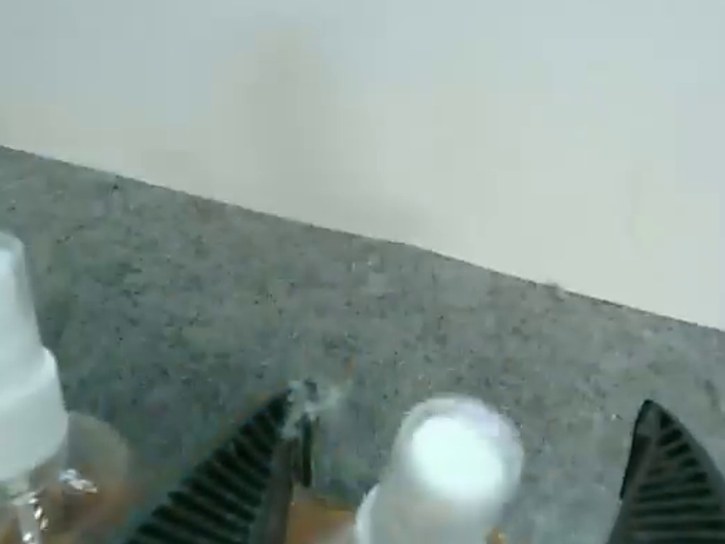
> At what distance from the camera does point 182,66 appear in centimetres? A rough figure will do. Answer in a sentence.
The image puts point 182,66 at a depth of 29cm.
> Point 645,46 vs point 20,358: is the first one nearer the camera?
Nope.
> From where this photo was taken, how far away is point 577,365 in centimetres? A rough figure will do. Answer in a sentence.
Looking through the camera, point 577,365 is about 27cm away.
> In this picture, how far from the camera is point 637,17 in centimetres? A rough figure will do. Answer in a sentence.
Point 637,17 is at a depth of 22cm.
> What's the depth of point 60,456 in this frame in centimetres? A rough figure will do. Answer in a sentence.
The estimated depth of point 60,456 from the camera is 13cm.
